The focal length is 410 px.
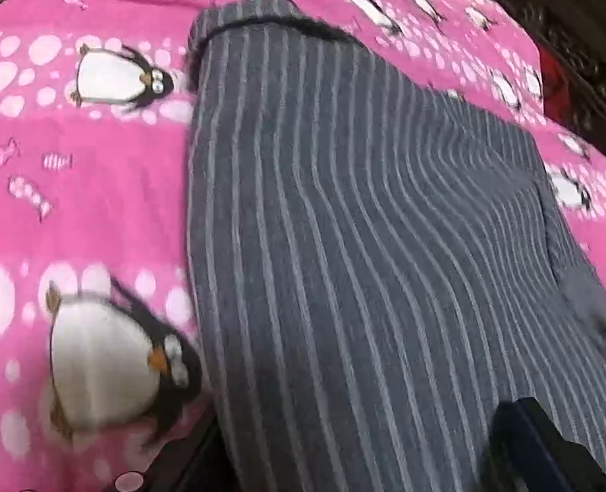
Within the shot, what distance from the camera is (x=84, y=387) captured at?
0.10 m

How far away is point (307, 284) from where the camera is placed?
0.11 meters

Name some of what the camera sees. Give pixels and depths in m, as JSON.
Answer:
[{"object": "dark wooden cabinet", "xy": [579, 44], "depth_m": 0.673}]

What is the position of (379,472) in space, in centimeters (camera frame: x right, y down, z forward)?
(1.7, 5.4, 8.4)

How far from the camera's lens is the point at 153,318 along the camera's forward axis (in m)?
0.12

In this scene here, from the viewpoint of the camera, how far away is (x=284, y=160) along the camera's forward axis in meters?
0.14

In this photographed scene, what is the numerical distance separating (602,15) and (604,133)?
0.964 ft

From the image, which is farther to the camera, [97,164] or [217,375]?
[97,164]

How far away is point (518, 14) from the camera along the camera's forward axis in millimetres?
814

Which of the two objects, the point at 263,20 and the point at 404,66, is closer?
the point at 263,20

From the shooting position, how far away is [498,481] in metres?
0.09

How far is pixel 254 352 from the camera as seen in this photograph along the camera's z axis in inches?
3.97

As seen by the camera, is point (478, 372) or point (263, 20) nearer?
point (478, 372)

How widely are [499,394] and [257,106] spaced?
12.9 cm

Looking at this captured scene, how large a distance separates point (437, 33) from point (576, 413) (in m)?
0.35

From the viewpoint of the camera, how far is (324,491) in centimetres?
8.2

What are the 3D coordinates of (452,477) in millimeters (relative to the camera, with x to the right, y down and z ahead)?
(37, 59, 87)

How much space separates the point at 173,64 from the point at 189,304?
0.13m
